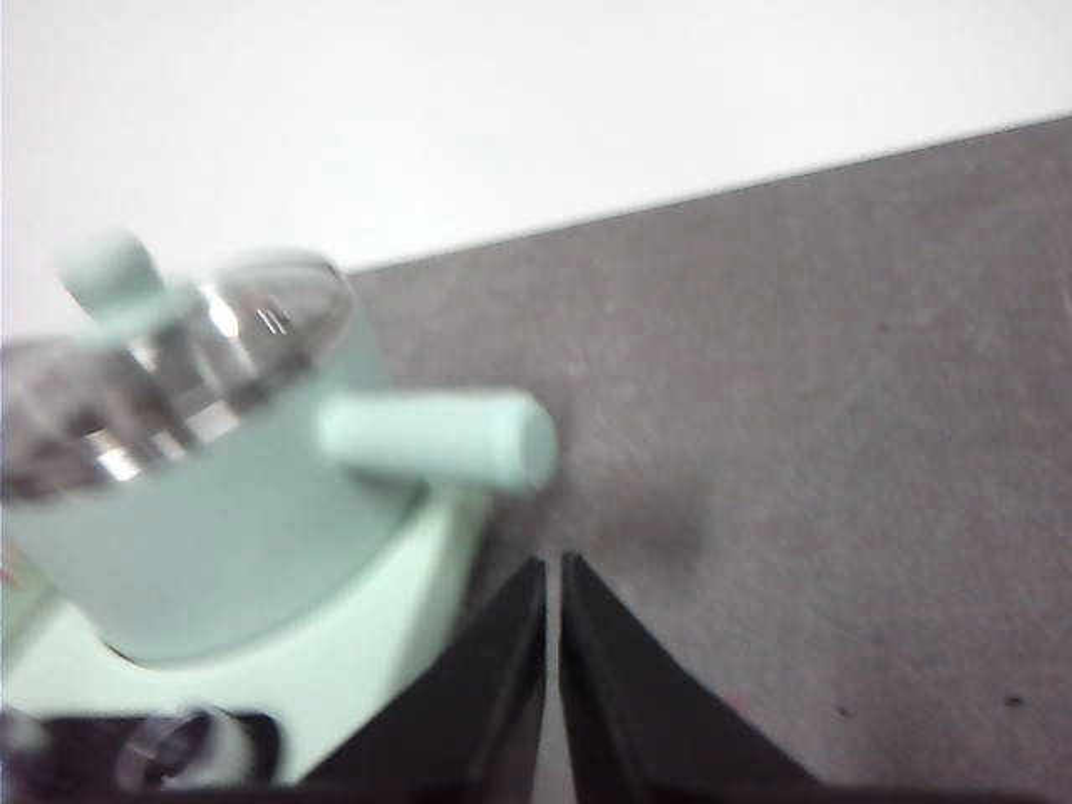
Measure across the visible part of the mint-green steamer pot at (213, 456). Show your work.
True size ≈ 12.9 cm
Edge pixels: (176, 288), (335, 586)
Size in the image = √((335 - 176)² + (586 - 288)²) = 338 px
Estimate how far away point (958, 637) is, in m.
0.266
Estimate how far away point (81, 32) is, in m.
0.709
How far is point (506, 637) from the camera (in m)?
0.093
